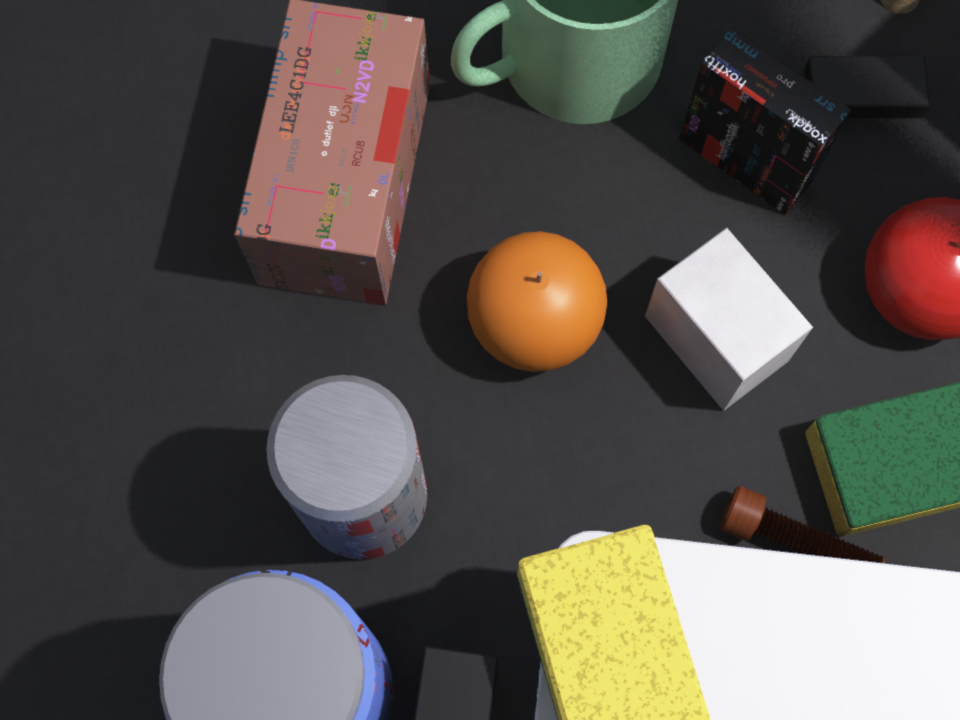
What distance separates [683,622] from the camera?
63.4 cm

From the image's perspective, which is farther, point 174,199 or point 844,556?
point 174,199

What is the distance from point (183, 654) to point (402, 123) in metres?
0.29

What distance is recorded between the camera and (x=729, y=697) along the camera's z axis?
0.62 m

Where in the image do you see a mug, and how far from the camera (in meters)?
(572, 53), 0.732 meters

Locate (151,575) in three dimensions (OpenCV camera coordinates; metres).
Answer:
(-0.168, 0.110, 0.739)

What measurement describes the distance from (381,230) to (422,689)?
225 millimetres

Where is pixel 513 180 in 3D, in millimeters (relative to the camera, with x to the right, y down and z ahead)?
(19, -99, 798)

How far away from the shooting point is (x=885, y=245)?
0.73 meters

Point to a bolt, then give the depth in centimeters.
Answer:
[784, 529], 72.6 centimeters

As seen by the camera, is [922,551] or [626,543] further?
[922,551]

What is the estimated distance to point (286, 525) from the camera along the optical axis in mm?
746

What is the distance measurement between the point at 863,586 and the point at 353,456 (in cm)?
23.2

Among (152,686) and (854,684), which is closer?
(854,684)

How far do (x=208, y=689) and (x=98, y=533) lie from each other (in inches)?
7.52

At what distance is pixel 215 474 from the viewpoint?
0.75m

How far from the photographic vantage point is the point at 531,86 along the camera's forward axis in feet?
2.59

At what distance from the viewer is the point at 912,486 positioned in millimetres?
717

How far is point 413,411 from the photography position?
762 millimetres
